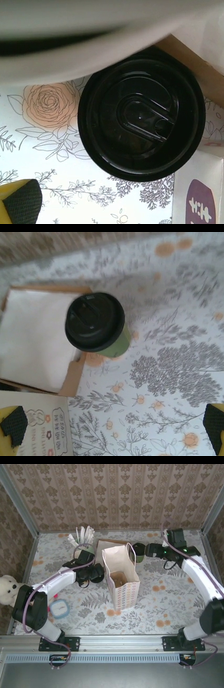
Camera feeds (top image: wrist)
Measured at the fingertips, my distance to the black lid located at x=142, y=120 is 7 cm.
